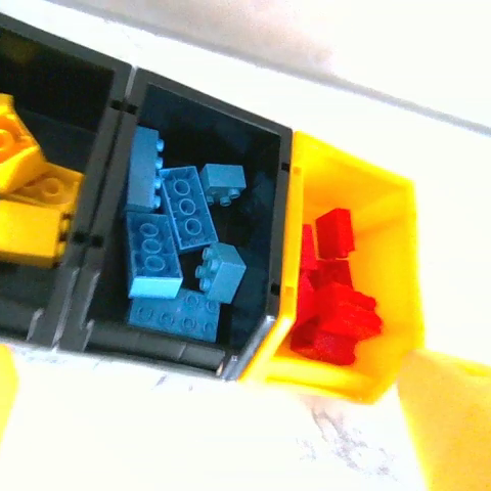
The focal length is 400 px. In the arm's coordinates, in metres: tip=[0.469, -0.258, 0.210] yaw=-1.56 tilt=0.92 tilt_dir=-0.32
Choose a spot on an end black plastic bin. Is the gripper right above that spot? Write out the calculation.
End black plastic bin: pixel (30, 46)
Going straight down, the gripper lands at: (90, 376)
Gap right in the image: about -0.066 m
Gap up in the image: about 0.187 m
Image right, in the arm's axes = (cos(yaw), sin(yaw)) = (cos(-1.56), sin(-1.56)) = (0.011, -1.000)
Image up, in the arm's axes = (-sin(yaw), cos(yaw)) = (1.000, 0.011)
Move = gap right * image right + gap up * image up = -0.066 * (0.011, -1.000) + 0.187 * (1.000, 0.011) = (0.186, 0.068) m
Target = tip + move = (0.469, -0.258) + (0.186, 0.068) = (0.655, -0.190) m
Distance to move = sqrt(0.186^2 + 0.068^2) = 0.198 m
Lined up (within 0.02 m)? 0.198 >= 0.02, so no
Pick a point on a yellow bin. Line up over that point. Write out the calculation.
Yellow bin: pixel (388, 205)
Going straight down, the gripper lands at: (90, 376)
Gap right in the image: about 0.219 m
Gap up in the image: about 0.140 m
Image right, in the arm's axes = (cos(yaw), sin(yaw)) = (cos(-1.56), sin(-1.56)) = (0.011, -1.000)
Image up, in the arm's axes = (-sin(yaw), cos(yaw)) = (1.000, 0.011)
Move = gap right * image right + gap up * image up = 0.219 * (0.011, -1.000) + 0.140 * (1.000, 0.011) = (0.142, -0.217) m
Target = tip + move = (0.469, -0.258) + (0.142, -0.217) = (0.611, -0.475) m
Distance to move = sqrt(0.142^2 + (-0.217)^2) = 0.259 m
Lined up before moving (within 0.02 m)? 0.259 >= 0.02, so no
